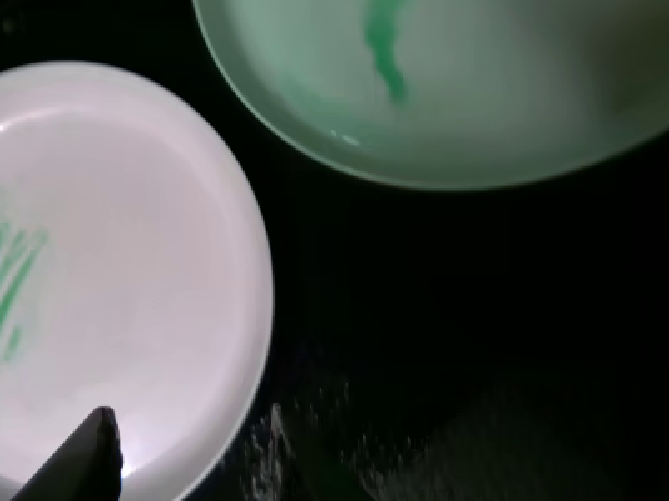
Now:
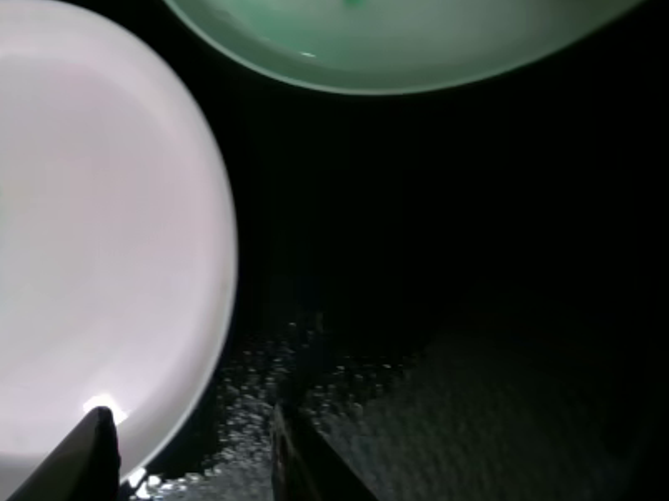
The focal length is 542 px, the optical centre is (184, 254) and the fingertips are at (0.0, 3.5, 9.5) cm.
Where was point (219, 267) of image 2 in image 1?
[254, 328]
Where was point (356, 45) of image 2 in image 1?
[399, 139]
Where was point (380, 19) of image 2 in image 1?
[422, 117]
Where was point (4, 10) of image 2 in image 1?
[73, 73]
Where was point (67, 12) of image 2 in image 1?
[132, 81]
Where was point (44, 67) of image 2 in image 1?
[105, 128]
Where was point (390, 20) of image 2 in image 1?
[432, 120]
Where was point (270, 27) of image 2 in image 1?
[320, 114]
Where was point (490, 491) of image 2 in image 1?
out of view
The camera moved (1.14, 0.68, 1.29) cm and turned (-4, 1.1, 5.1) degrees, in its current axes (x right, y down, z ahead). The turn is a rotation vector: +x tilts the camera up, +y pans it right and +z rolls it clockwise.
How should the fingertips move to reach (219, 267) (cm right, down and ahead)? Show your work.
Same point in image 1: (254, 328)
Lens distortion: small
With the camera's turn undone = (254, 328) rotated by (4, -1.1, -5.1) degrees = (248, 284)
Disparity in x = 248 - 219 = 29 px
Pixels from centre = 248 - 184 = 64 px
Depth = (focal length * move right - pixels from centre * move ahead) / disparity = (542 * 1.14 - 64 * 1.29) / 29 = (617.88 - 82.56) / 29 = 535.32 / 29 = 18.5 cm
Right of the camera = (x - centre x) * depth / focal length = (219 - 184) * 18.5 / 542 = 1.2 cm
Down from the camera = (y - centre y) * depth / focal length = (267 - 254) * 18.5 / 542 = 0.4 cm
Offset = (right, down, depth) - fingertips = (1.2, 0.4, 18.5) - (0.0, 3.5, 9.5) = (1.2, -3.1, 9.0) cm
Would closing now pinch that exact spot? no
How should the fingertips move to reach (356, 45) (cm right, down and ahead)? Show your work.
Same point in image 1: (399, 139)
Lens distortion: small
With the camera's turn undone = (399, 139) rotated by (4, -1.1, -5.1) degrees = (378, 81)
Disparity in y = 81 - 45 = 36 px
Pixels from centre = 81 - 254 = -173 px
Depth = (focal length * move down - pixels from centre * move ahead) / disparity = (542 * 0.68 - (-173) * 1.29) / 36 = (368.56 - (-223.17)) / 36 = 591.73 / 36 = 16.4 cm
Right of the camera = (x - centre x) * depth / focal length = (356 - 184) * 16.4 / 542 = 5.2 cm
Down from the camera = (y - centre y) * depth / focal length = (45 - 254) * 16.4 / 542 = -6.3 cm
Offset = (right, down, depth) - fingertips = (5.2, -6.3, 16.4) - (0.0, 3.5, 9.5) = (5.2, -9.8, 6.9) cm
Would closing now pinch that exact spot? no
